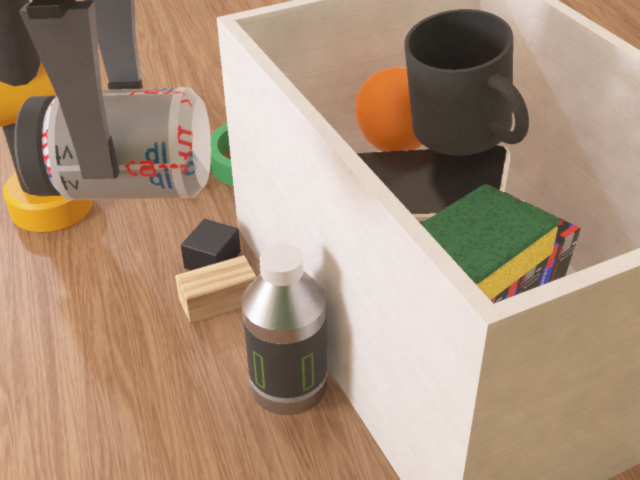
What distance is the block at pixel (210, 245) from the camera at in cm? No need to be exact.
roughly 76 centimetres
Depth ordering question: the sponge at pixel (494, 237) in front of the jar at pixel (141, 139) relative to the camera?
no
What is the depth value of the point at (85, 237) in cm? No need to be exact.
roughly 82 centimetres
